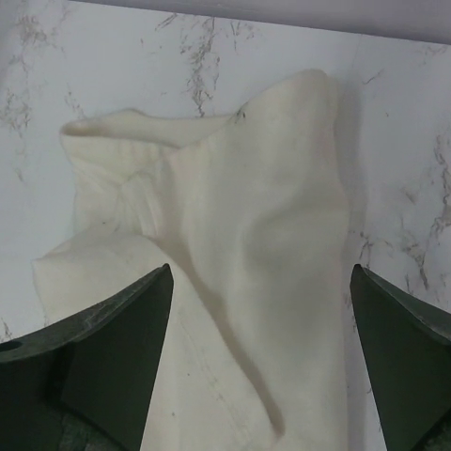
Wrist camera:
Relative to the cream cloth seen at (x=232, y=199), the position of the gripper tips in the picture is lower.
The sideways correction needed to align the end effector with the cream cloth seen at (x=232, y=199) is 16 mm to the left.
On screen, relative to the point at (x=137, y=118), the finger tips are lower.
